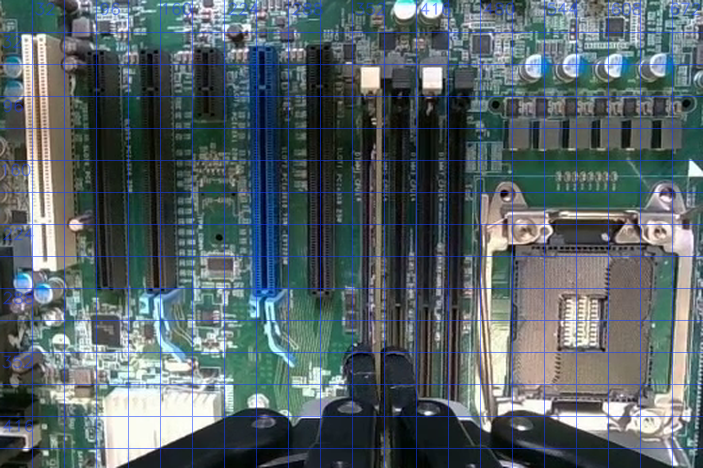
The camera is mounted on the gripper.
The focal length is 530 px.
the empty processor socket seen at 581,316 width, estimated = 2.0 inches
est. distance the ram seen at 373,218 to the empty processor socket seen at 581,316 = 3.3 inches
